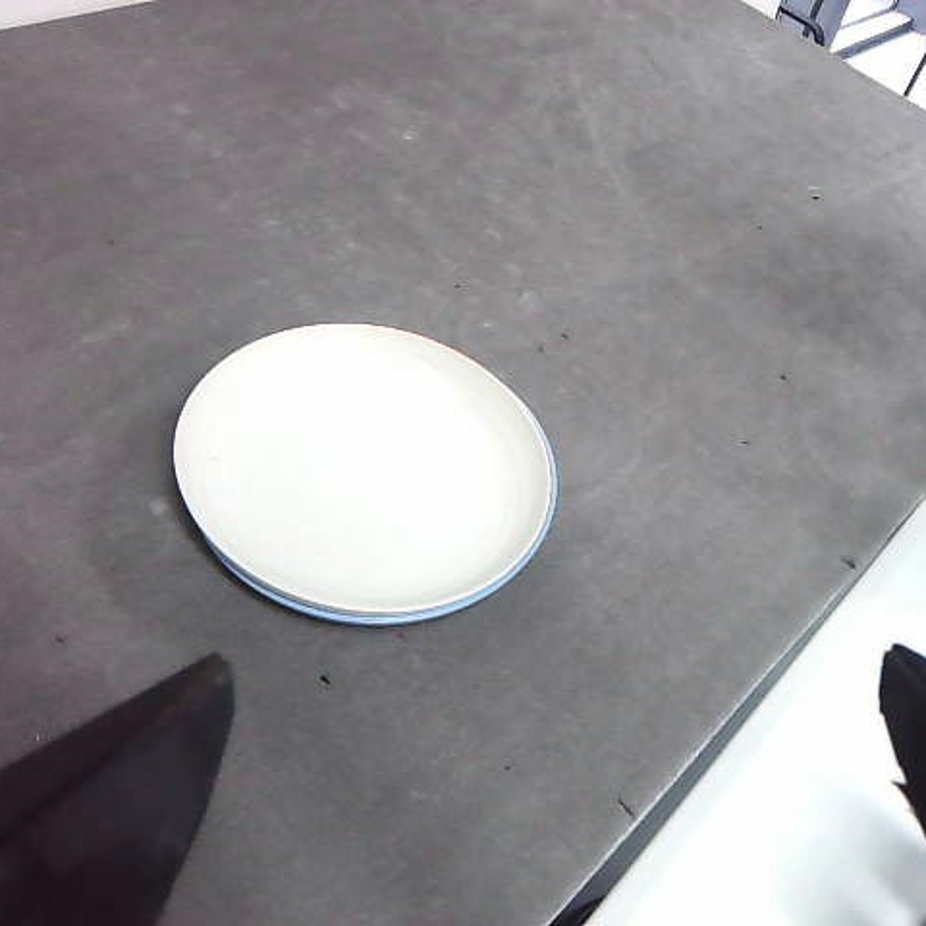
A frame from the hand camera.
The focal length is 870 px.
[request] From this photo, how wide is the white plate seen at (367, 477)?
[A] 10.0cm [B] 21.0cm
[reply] B
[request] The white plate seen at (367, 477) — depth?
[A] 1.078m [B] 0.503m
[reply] B
